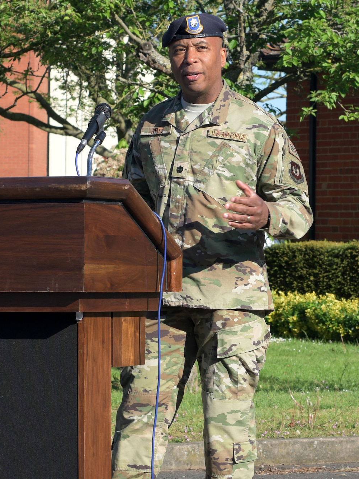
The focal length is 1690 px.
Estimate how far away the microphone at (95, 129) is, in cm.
605.5
